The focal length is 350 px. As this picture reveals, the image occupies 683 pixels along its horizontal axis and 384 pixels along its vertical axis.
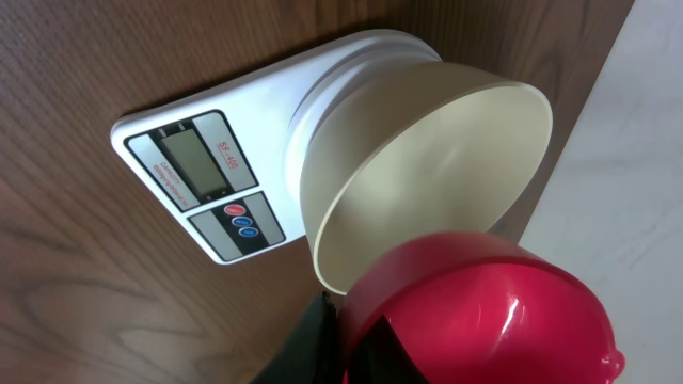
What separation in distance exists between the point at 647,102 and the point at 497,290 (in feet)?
1.336

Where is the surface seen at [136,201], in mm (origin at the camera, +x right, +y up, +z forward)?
(-138, -6, 228)

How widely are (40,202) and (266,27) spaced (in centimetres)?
16.6

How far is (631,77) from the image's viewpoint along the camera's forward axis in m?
0.371

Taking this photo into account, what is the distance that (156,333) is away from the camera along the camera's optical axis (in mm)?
334

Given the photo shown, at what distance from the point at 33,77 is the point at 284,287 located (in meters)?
0.289

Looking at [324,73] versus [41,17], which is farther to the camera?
[324,73]

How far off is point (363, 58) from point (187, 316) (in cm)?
29.5

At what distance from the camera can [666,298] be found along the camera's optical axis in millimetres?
453

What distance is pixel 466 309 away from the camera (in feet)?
0.337

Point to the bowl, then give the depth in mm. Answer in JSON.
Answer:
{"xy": [448, 160], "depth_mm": 276}

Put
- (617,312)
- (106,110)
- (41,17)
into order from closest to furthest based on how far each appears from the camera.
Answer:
1. (41,17)
2. (106,110)
3. (617,312)

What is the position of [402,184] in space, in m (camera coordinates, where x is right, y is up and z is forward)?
(0.048, 0.007, 0.286)

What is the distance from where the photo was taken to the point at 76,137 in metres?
0.185

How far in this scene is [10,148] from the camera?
0.175 metres

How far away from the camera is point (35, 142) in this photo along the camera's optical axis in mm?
178

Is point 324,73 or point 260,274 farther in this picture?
point 260,274

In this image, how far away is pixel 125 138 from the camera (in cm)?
18.3
